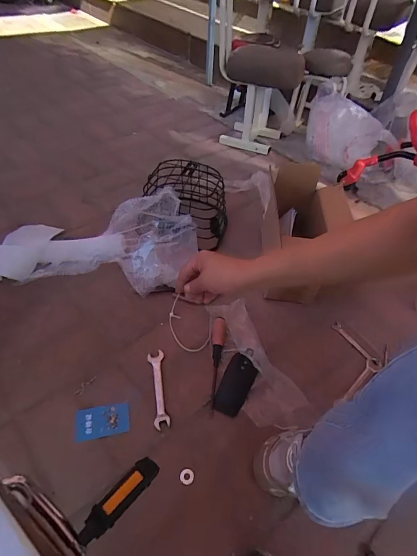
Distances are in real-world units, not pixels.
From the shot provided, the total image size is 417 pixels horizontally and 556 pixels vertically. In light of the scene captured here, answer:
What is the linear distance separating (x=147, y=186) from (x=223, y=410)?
577mm

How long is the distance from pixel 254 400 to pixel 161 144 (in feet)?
3.215

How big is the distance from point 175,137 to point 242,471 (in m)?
1.135

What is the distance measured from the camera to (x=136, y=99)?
1485mm

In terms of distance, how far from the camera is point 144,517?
49.2cm

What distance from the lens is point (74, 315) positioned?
28.72 inches

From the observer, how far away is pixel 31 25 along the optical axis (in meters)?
2.114

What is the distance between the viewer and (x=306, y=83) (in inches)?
49.63

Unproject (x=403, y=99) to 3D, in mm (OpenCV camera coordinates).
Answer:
(688, -629, 1193)

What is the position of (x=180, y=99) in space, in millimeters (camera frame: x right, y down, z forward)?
(-137, -860, 1632)

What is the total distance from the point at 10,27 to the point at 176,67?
111.6 centimetres

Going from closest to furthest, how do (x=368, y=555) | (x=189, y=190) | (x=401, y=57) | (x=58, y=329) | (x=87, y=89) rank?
(x=368, y=555) → (x=58, y=329) → (x=189, y=190) → (x=401, y=57) → (x=87, y=89)

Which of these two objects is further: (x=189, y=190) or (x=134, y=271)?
(x=189, y=190)

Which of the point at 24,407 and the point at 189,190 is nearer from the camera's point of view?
the point at 24,407

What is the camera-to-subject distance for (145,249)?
2.531ft

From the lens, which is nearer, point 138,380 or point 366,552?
point 366,552

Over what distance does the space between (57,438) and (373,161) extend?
107.0cm

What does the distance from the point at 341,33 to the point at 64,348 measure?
168.6 cm

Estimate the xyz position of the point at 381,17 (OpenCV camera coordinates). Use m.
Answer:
(0.552, -0.832, 1.078)

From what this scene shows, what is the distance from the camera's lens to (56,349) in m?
0.673

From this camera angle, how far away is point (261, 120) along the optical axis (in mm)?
1278

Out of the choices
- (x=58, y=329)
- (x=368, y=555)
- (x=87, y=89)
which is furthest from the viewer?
(x=87, y=89)

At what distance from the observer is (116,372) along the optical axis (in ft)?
2.136
